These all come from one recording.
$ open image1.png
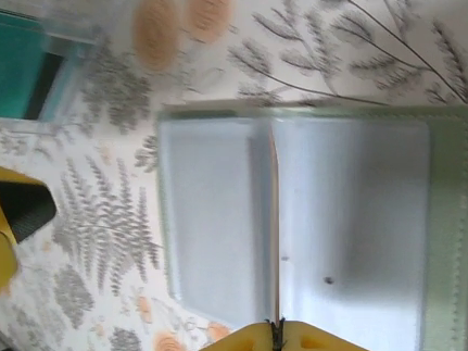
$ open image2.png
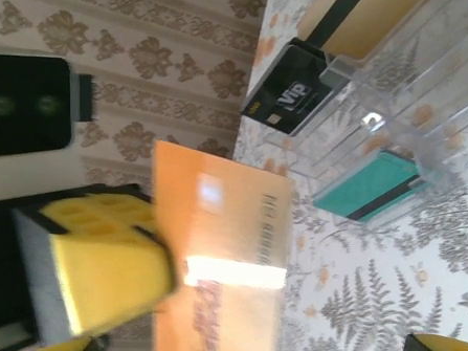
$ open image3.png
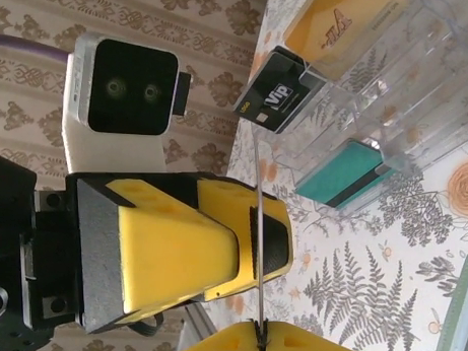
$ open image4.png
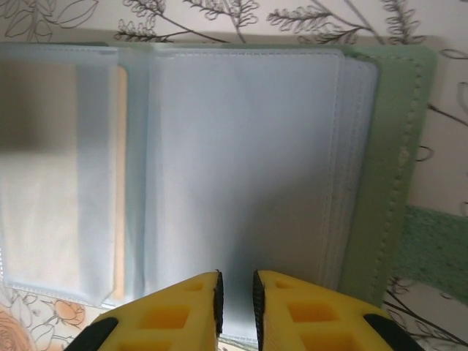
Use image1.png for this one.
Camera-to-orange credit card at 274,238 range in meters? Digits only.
0.176

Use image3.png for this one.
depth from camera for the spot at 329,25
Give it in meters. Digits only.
0.300

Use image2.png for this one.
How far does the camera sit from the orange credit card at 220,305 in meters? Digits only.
0.115

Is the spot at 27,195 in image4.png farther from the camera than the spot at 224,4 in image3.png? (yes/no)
no

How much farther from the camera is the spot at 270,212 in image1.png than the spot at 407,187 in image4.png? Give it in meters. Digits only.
0.094

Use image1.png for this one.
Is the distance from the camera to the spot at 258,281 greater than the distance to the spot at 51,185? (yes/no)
no

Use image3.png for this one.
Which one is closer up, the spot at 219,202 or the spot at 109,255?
spot at 109,255

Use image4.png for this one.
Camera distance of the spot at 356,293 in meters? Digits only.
0.089

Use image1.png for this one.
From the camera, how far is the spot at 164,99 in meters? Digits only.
0.227

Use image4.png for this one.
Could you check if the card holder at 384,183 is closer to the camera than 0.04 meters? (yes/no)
no

